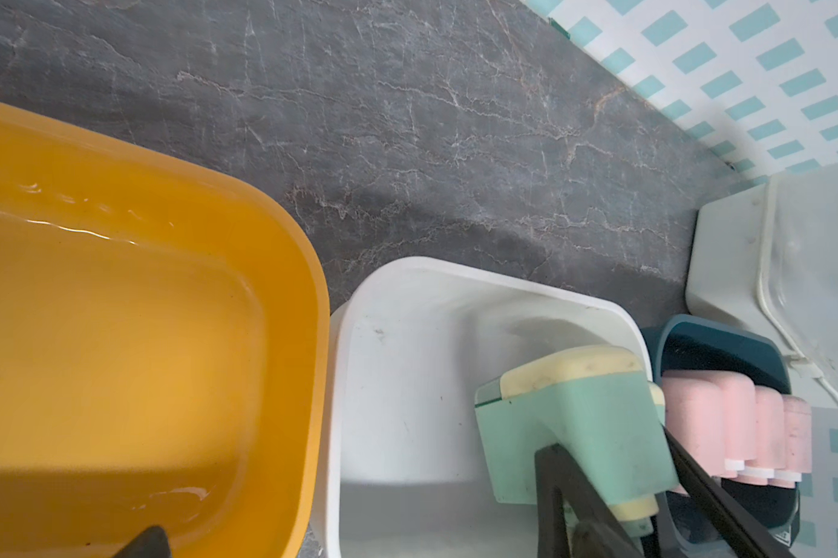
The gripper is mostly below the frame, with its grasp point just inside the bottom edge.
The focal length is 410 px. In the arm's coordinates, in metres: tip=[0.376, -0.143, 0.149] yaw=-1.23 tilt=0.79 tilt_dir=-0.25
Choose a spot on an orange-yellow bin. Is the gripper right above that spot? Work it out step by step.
Orange-yellow bin: pixel (57, 304)
Going straight down, the gripper lands at: (244, 467)
Error right in the picture ~ -0.084 m
Error up in the picture ~ 0.071 m
Picture right, in the arm's axes = (cos(yaw), sin(yaw)) = (cos(-1.23), sin(-1.23)) = (0.334, -0.942)
Picture up, in the arm's axes = (-sin(yaw), cos(yaw)) = (0.942, 0.334)
Move = error right * picture right + error up * picture up = -0.084 * (0.334, -0.942) + 0.071 * (0.942, 0.334) = (0.039, 0.103) m
Goal = tip + move = (0.376, -0.143) + (0.039, 0.103) = (0.415, -0.040) m
Distance to move = sqrt(0.039**2 + 0.103**2) = 0.110 m
Lined up (within 0.02 m)? 0.110 >= 0.02, so no
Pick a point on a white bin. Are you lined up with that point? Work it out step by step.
White bin: pixel (428, 551)
Going straight down, the gripper lands at: (244, 467)
Error right in the picture ~ 0.113 m
Error up in the picture ~ -0.056 m
Picture right, in the arm's axes = (cos(yaw), sin(yaw)) = (cos(-1.23), sin(-1.23)) = (0.334, -0.942)
Picture up, in the arm's axes = (-sin(yaw), cos(yaw)) = (0.942, 0.334)
Move = error right * picture right + error up * picture up = 0.113 * (0.334, -0.942) + (-0.056) * (0.942, 0.334) = (-0.015, -0.125) m
Goal = tip + move = (0.376, -0.143) + (-0.015, -0.125) = (0.361, -0.268) m
Distance to move = sqrt((-0.015)**2 + (-0.125)**2) = 0.126 m
Lined up (within 0.02 m)? 0.126 >= 0.02, so no
